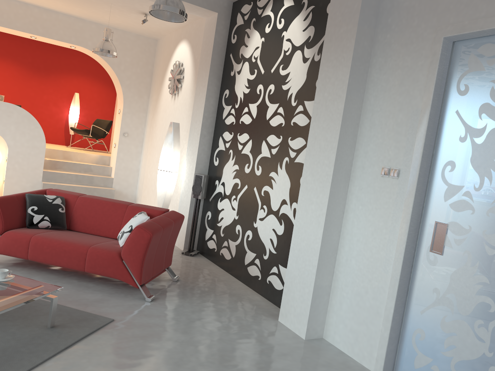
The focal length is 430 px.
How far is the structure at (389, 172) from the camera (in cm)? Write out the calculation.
Edge pixels: (381, 171), (399, 173)
Real size ≈ 13.8 cm
Apparent size = √((399 - 381)² + (173 - 171)²) = 18 px
Distance from the camera = focal length × real size / apparent size = 430 × 13.8 / 18 = 329.7 cm
